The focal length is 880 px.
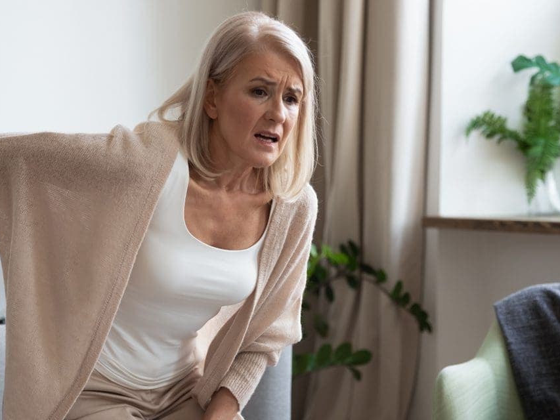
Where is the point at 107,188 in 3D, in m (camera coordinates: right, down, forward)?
(-0.28, -0.04, 1.42)

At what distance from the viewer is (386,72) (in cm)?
280

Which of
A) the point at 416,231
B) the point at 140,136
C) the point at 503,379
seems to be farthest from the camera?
the point at 416,231

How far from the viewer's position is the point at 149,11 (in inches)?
122

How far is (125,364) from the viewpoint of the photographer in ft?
4.98

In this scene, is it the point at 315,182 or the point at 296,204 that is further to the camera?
the point at 315,182

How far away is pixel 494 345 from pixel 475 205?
3.23 ft

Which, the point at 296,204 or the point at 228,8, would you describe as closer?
the point at 296,204

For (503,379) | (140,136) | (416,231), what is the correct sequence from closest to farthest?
(140,136) → (503,379) → (416,231)

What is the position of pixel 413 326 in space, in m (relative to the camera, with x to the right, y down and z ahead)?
(0.43, 0.37, 2.85)

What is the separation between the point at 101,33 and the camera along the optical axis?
2999mm

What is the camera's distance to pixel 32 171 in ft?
4.65

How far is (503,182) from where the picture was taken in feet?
9.38

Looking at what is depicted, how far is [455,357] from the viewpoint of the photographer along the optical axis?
9.08ft

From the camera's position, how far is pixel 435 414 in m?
1.70

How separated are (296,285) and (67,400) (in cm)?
49

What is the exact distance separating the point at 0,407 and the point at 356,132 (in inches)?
59.9

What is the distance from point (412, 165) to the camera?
2.79 metres

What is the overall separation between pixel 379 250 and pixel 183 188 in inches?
58.3

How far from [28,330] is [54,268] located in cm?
11

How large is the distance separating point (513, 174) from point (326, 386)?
0.96 meters

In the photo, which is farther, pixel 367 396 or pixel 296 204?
pixel 367 396

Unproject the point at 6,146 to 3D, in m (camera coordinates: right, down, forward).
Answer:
(-0.44, -0.10, 1.42)
